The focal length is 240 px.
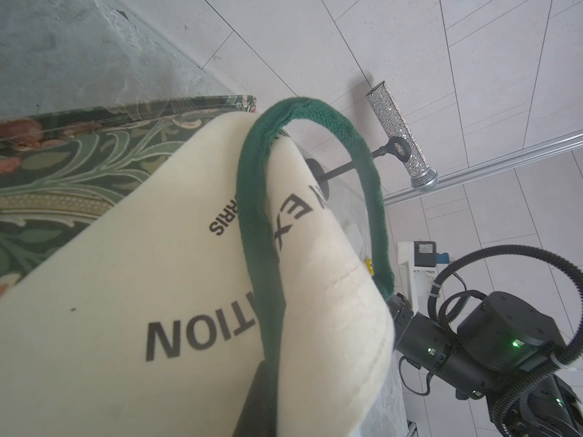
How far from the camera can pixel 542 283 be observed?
0.701 m

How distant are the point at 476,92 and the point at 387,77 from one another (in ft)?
0.685

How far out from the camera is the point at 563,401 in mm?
269

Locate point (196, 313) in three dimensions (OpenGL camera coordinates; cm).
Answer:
(-4.6, -4.3, -11.5)

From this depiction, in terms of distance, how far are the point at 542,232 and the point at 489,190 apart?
16.6 cm

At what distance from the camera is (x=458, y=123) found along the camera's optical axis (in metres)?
0.617

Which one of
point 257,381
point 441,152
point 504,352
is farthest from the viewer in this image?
point 441,152

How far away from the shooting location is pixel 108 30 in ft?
0.951

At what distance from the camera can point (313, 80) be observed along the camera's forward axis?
466mm

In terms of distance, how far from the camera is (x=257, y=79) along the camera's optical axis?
1.490ft

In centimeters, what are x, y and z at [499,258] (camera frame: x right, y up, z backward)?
(63.0, -11.6, -76.3)

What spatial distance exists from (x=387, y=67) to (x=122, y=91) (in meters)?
0.425

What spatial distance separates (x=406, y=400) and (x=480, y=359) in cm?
71.4

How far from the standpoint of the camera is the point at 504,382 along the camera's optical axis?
286 millimetres

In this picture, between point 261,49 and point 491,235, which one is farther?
point 491,235

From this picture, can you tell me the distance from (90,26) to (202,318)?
0.349 m

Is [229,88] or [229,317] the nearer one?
[229,317]

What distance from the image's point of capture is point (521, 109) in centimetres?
59.0

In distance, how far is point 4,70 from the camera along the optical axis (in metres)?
0.205

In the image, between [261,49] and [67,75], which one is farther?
[261,49]

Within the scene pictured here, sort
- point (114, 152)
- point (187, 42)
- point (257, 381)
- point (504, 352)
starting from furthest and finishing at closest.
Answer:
point (187, 42) → point (504, 352) → point (114, 152) → point (257, 381)

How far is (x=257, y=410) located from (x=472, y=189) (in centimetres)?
97.8

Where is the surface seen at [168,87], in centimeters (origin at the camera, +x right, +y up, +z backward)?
(-17.2, 16.9, -33.8)
